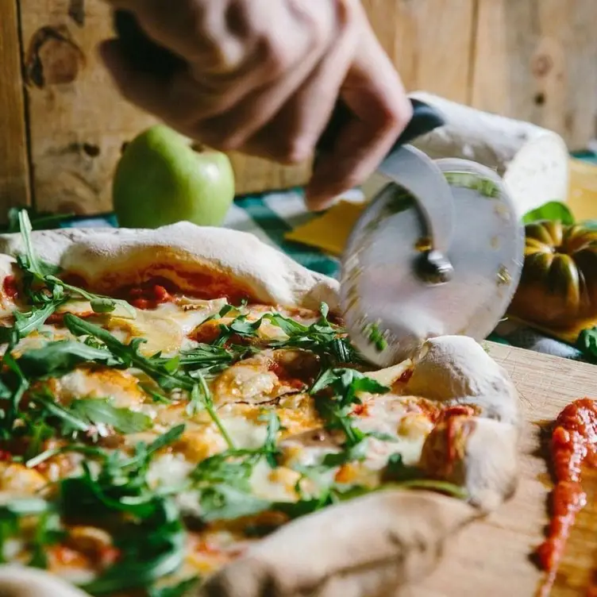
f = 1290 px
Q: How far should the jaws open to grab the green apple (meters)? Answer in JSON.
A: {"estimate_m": 0.062}
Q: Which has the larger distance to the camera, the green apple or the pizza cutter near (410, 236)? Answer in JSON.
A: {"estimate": "green apple"}
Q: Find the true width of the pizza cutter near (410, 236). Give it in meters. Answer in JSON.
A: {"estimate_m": 0.079}
